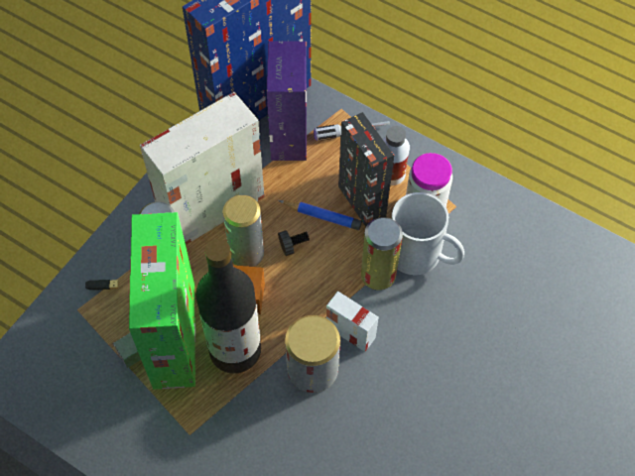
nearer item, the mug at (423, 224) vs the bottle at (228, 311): bottle
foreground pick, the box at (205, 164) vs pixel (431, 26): box at (205, 164)
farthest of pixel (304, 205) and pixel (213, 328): pixel (304, 205)
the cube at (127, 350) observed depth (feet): 4.5
